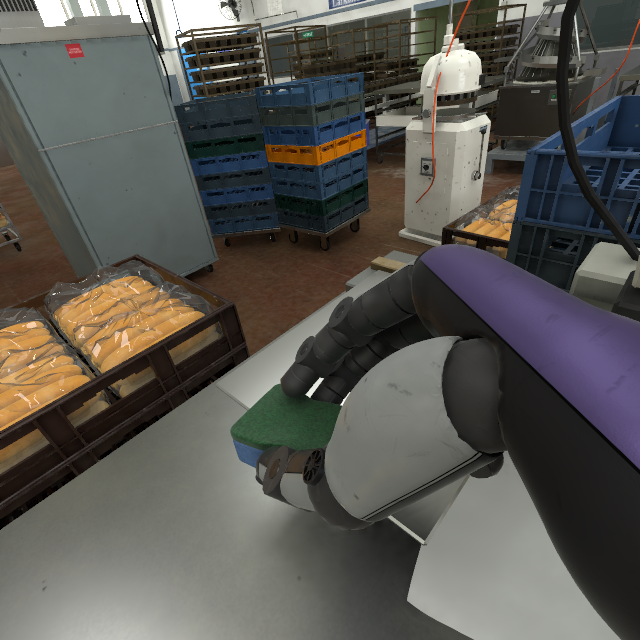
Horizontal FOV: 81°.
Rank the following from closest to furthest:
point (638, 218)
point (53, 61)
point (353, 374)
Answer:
point (353, 374)
point (638, 218)
point (53, 61)

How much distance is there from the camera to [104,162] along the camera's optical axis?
7.404 ft

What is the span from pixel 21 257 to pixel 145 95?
2.759 metres

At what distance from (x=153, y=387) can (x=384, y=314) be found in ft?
2.309

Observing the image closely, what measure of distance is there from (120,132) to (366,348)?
2604mm

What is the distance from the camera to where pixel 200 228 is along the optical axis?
285.8 cm

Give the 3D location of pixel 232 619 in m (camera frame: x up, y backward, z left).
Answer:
(-0.324, -0.405, 0.095)

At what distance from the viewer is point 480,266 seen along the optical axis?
15.6cm

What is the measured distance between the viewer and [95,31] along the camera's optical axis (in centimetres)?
201.9

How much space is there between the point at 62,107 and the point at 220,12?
447.72 inches

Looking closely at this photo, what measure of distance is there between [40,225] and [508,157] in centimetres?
582.2

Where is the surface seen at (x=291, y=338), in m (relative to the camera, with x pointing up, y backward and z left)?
(-0.026, -0.517, 0.039)

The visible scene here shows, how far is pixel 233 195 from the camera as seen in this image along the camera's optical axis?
3179 mm

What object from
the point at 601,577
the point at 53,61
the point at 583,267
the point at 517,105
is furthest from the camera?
the point at 517,105

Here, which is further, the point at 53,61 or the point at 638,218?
the point at 53,61

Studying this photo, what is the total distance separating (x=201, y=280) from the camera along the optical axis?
3034mm

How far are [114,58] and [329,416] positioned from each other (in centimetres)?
268.7

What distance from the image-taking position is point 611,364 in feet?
0.290

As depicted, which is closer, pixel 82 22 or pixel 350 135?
pixel 82 22

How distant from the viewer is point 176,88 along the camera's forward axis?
13.369 metres

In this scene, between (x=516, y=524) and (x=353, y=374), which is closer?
(x=353, y=374)

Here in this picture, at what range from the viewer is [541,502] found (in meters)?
0.092

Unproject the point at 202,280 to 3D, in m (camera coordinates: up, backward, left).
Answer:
(0.320, -3.031, 0.953)
